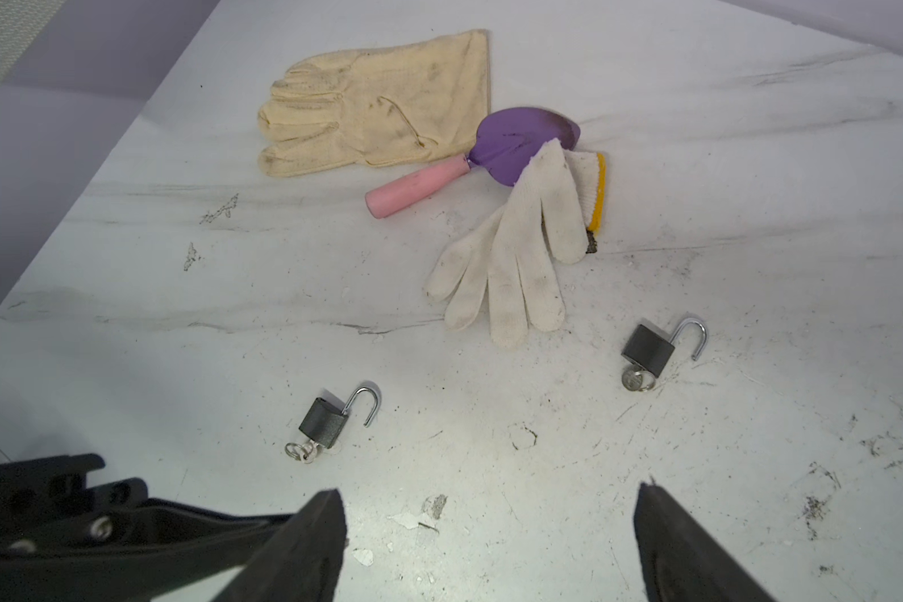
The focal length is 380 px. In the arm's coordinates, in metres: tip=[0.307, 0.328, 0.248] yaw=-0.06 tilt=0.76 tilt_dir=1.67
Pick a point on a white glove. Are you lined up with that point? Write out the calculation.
White glove: pixel (514, 255)
Spot straight below the gripper: (522, 437)
Offset right in the picture ~ -0.002 m
Offset up in the picture ~ 0.141 m
Picture right, in the arm's axes = (cos(yaw), sin(yaw)) = (cos(-0.06), sin(-0.06)) = (0.998, -0.060)
Picture up, in the arm's axes = (-sin(yaw), cos(yaw)) = (0.060, 0.998)
Move = offset right * picture right + offset up * picture up = -0.002 * (0.998, -0.060) + 0.141 * (0.060, 0.998) = (0.006, 0.141) m
New position = tip + move = (0.307, 0.328) + (0.006, 0.141) = (0.313, 0.469) m
Distance to move = sqrt(0.006**2 + 0.141**2) = 0.141 m
Lined up (within 0.02 m)? 0.141 >= 0.02, so no
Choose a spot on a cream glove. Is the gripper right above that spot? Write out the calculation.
Cream glove: pixel (378, 107)
Spot straight below the gripper: (522, 437)
Offset right in the picture ~ -0.138 m
Offset up in the picture ~ 0.301 m
Picture right, in the arm's axes = (cos(yaw), sin(yaw)) = (cos(-0.06), sin(-0.06)) = (0.998, -0.060)
Picture up, in the arm's axes = (-sin(yaw), cos(yaw)) = (0.060, 0.998)
Move = offset right * picture right + offset up * picture up = -0.138 * (0.998, -0.060) + 0.301 * (0.060, 0.998) = (-0.120, 0.309) m
New position = tip + move = (0.307, 0.328) + (-0.120, 0.309) = (0.187, 0.637) m
Distance to move = sqrt((-0.120)**2 + 0.309**2) = 0.331 m
Lined up (within 0.02 m)? 0.331 >= 0.02, so no
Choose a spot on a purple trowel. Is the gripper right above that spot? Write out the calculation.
Purple trowel: pixel (514, 142)
Spot straight below the gripper: (522, 437)
Offset right in the picture ~ 0.002 m
Offset up in the picture ~ 0.238 m
Picture right, in the arm's axes = (cos(yaw), sin(yaw)) = (cos(-0.06), sin(-0.06)) = (0.998, -0.060)
Picture up, in the arm's axes = (-sin(yaw), cos(yaw)) = (0.060, 0.998)
Move = offset right * picture right + offset up * picture up = 0.002 * (0.998, -0.060) + 0.238 * (0.060, 0.998) = (0.016, 0.237) m
New position = tip + move = (0.307, 0.328) + (0.016, 0.237) = (0.323, 0.565) m
Distance to move = sqrt(0.016**2 + 0.237**2) = 0.238 m
Lined up (within 0.02 m)? 0.238 >= 0.02, so no
